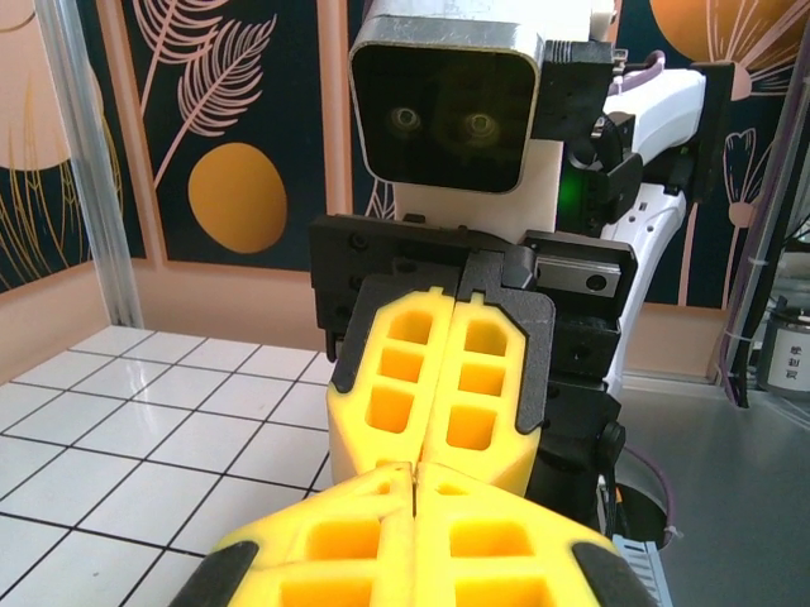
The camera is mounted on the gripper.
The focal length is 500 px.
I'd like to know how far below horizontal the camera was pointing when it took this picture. 23°
